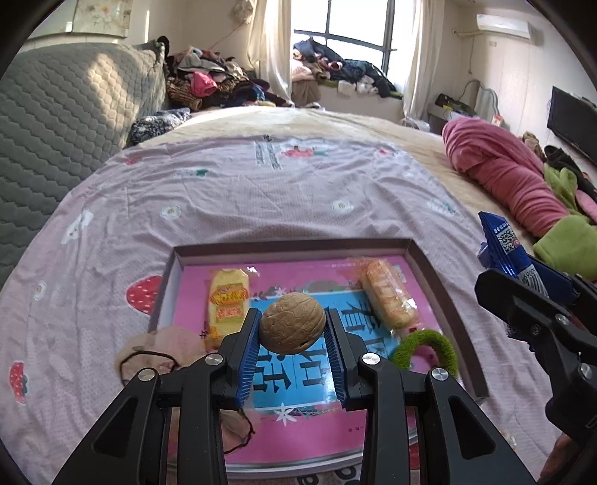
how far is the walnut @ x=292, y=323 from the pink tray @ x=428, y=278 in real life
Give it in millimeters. 221 mm
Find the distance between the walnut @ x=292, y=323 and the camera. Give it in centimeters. 10.1 cm
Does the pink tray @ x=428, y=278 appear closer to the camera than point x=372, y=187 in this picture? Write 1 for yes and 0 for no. 1
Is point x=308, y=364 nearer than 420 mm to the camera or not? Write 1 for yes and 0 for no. 1
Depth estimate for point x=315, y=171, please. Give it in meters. 0.448 m
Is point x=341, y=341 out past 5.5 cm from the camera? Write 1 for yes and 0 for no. 1
